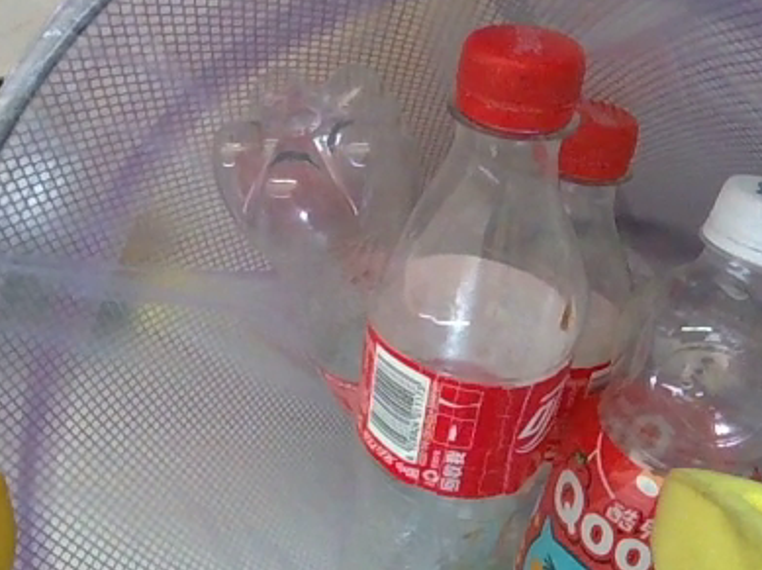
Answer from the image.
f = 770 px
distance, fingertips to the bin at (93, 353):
17.7 cm
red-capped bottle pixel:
(473, 353)
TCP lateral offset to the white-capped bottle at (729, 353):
11.1 cm right
